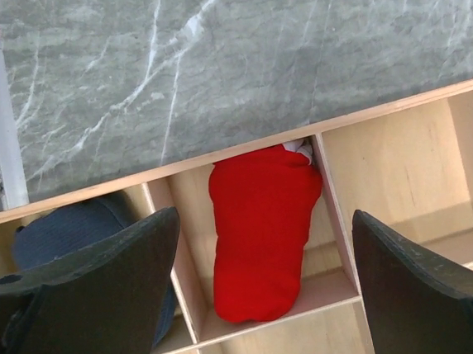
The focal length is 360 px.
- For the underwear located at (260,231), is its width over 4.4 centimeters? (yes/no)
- Yes
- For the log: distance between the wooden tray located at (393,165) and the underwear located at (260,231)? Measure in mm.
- Approximately 115 millimeters
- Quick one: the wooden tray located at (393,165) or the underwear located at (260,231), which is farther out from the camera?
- The wooden tray
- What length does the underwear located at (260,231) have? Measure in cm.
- Approximately 10.7 centimeters
